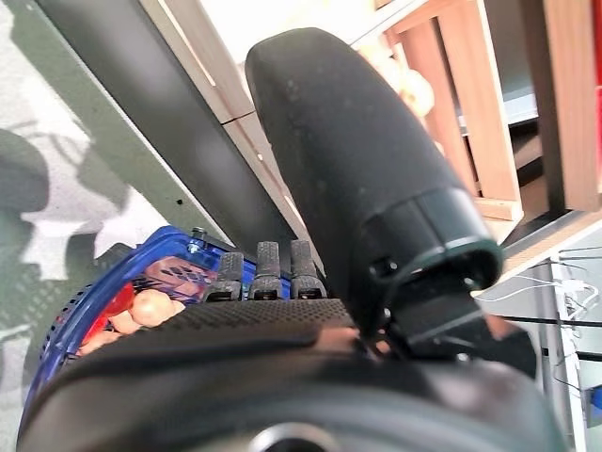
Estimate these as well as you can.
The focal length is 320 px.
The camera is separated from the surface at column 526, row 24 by 15.7 in.
